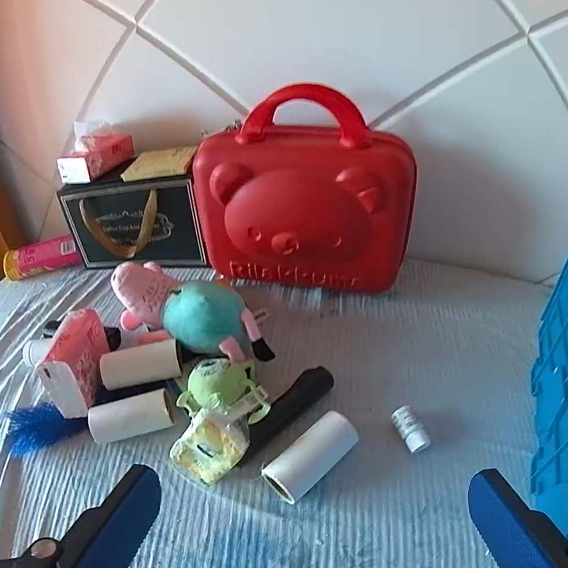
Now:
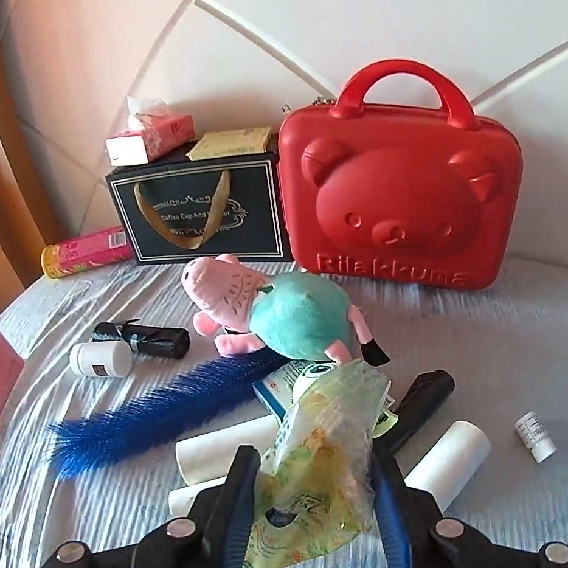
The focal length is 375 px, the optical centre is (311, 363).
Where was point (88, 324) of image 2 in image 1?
[40, 323]
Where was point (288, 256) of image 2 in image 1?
[208, 264]
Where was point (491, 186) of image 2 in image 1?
[377, 199]
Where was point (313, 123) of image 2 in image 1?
[219, 149]
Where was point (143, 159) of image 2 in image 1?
[86, 178]
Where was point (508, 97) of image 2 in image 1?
[416, 111]
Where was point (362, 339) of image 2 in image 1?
[252, 337]
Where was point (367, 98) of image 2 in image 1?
[277, 121]
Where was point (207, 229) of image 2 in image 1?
[140, 240]
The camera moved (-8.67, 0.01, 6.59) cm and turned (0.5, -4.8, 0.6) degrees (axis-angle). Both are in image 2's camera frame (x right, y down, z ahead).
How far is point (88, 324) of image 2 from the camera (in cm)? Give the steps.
Match in image 1: (40, 323)
Lens distortion: too large to triangulate
Estimated depth ≈ 51.3 cm
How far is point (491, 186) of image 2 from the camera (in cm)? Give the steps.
Match in image 1: (377, 199)
Lens distortion: too large to triangulate
Estimated depth ≈ 34.8 cm
